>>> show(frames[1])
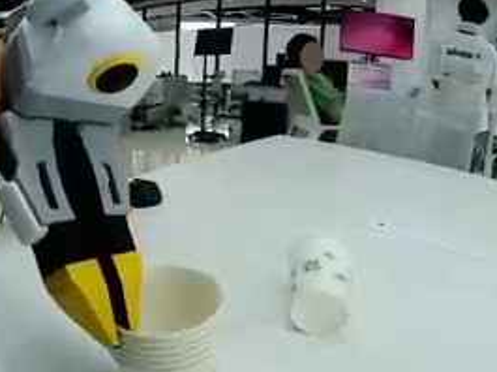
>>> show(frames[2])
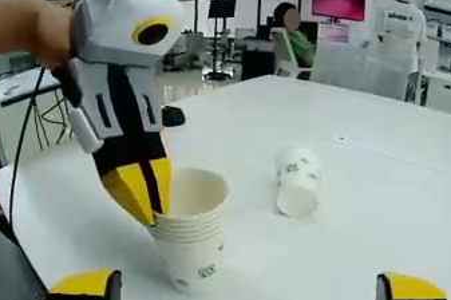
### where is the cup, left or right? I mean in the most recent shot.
right

